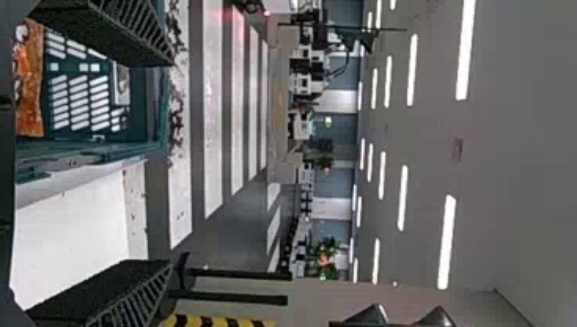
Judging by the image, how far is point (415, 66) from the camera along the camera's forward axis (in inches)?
232.64

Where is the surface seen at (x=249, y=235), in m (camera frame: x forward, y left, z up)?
(5.325, 0.604, -1.112)

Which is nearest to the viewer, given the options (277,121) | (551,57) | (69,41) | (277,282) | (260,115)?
(69,41)

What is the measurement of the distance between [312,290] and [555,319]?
1.758 metres

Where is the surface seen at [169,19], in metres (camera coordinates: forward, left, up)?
(2.345, 0.813, 0.983)

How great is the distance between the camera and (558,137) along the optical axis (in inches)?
88.52

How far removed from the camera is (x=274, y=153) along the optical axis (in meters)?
6.906

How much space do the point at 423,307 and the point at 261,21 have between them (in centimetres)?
471.6

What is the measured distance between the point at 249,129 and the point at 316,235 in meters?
9.330

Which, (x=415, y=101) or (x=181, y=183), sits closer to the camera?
(x=181, y=183)

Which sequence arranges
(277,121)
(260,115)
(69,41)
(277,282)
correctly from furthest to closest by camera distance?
(277,121) → (260,115) → (277,282) → (69,41)

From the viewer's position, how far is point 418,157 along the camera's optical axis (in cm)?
547.3

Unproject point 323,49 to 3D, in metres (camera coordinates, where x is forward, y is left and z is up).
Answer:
(9.730, -0.998, 3.270)

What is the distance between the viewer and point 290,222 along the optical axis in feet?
39.388

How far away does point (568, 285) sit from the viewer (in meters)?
2.106

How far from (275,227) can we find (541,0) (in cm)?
680.4

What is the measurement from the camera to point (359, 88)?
12.780 meters

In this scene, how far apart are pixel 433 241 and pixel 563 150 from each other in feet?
8.816

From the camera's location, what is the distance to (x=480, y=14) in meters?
3.498

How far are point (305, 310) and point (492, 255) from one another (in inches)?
71.21

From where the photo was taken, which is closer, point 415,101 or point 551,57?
point 551,57

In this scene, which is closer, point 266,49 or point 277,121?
point 266,49

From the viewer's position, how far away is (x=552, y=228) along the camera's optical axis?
2.269 meters
